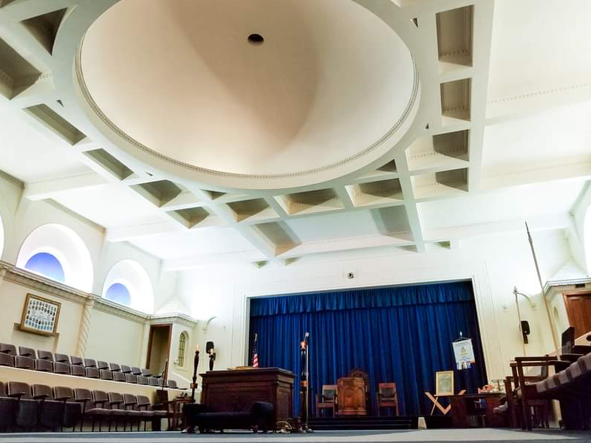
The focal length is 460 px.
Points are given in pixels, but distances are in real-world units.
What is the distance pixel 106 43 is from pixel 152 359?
892 cm

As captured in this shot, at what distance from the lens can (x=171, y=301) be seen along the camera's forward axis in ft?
43.3

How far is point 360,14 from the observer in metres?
6.37

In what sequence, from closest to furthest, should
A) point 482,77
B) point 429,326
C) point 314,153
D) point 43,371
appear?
1. point 482,77
2. point 43,371
3. point 314,153
4. point 429,326

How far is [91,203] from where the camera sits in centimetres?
1011

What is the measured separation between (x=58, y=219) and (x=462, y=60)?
870 cm

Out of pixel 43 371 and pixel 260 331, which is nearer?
pixel 43 371

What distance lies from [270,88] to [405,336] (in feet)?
25.3

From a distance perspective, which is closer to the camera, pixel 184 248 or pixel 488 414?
pixel 488 414

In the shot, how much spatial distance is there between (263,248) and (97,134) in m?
5.50

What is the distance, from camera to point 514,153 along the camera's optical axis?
27.3ft

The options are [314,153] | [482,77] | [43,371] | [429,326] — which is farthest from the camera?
[429,326]

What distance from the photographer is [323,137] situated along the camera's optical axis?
8533 mm

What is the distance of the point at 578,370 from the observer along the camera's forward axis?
3308 millimetres

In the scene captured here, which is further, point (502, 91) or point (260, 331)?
point (260, 331)

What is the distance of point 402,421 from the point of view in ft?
30.8

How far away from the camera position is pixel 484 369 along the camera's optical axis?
11.3 metres

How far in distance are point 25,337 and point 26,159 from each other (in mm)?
3445

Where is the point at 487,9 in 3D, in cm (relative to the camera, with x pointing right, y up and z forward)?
(205, 225, 496)

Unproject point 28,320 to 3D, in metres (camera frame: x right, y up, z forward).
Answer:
(-5.21, -1.92, 8.97)

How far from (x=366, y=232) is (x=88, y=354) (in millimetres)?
7045

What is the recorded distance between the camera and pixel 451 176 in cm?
893

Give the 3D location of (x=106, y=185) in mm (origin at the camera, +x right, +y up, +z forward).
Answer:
(-3686, 697, 8965)
